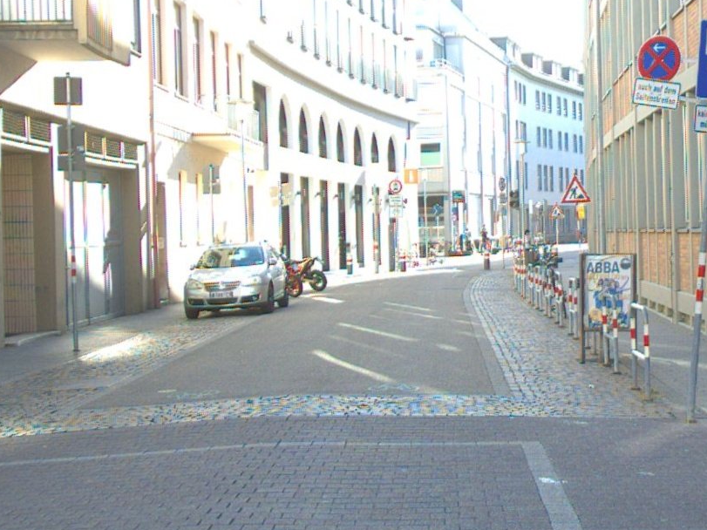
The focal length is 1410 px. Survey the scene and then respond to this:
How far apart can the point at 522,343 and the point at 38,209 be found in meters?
9.58

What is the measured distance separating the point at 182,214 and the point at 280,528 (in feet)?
97.4

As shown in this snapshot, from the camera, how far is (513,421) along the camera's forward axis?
11.4 meters

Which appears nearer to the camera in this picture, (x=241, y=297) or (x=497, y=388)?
(x=497, y=388)

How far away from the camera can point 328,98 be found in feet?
212

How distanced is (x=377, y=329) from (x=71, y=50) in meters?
6.13

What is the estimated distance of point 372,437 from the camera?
1081 centimetres

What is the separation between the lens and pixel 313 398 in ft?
43.6

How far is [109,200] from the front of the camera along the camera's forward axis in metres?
30.5

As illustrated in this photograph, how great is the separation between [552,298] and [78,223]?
9.33 metres

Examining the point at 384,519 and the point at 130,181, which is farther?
the point at 130,181

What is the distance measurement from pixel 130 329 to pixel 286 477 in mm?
17814

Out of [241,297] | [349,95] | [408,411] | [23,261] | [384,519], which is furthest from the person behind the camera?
[349,95]

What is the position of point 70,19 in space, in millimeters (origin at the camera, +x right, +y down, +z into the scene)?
(-4052, -3387, 21034)

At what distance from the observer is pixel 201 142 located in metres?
37.6

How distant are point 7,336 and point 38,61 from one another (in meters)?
4.28

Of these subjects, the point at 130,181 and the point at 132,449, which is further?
the point at 130,181

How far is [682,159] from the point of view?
2175 centimetres

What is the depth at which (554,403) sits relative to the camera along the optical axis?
1290 cm

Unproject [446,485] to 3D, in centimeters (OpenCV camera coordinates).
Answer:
(57, 128, 861)

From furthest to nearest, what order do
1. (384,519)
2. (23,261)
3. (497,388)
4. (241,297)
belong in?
(241,297), (23,261), (497,388), (384,519)

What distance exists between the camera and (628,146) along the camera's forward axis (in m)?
29.4

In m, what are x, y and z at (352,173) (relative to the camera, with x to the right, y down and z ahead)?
(-0.01, -4.30, 69.49)
